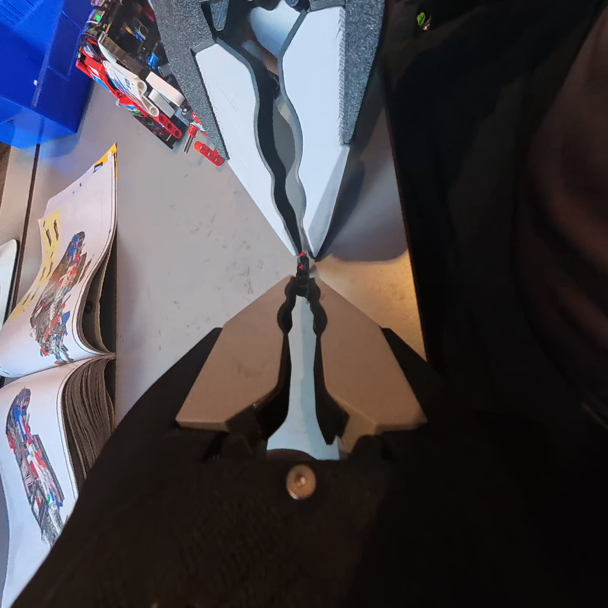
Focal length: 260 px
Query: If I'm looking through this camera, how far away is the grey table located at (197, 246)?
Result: 221mm.
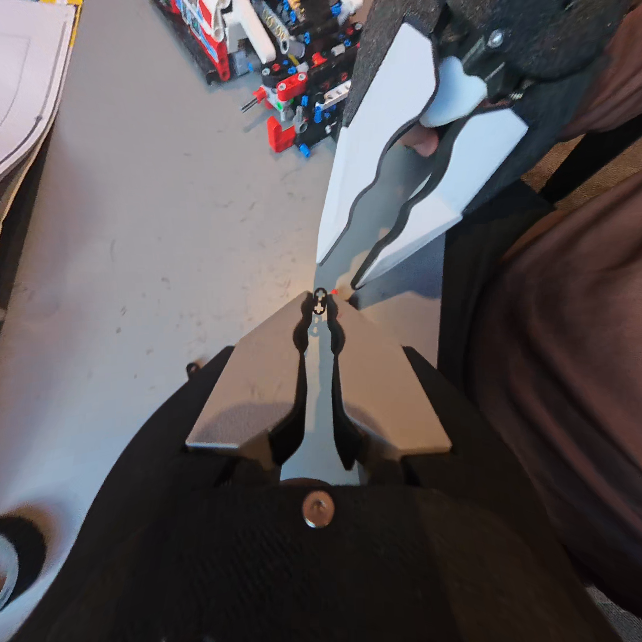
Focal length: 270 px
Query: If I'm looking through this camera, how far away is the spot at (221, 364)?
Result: 87mm.
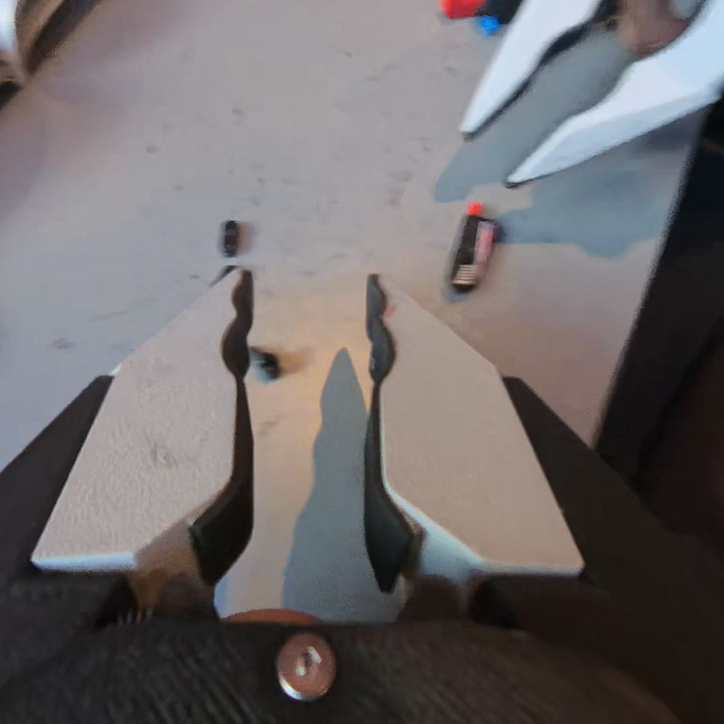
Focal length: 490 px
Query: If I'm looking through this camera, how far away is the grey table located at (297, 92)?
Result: 220mm.
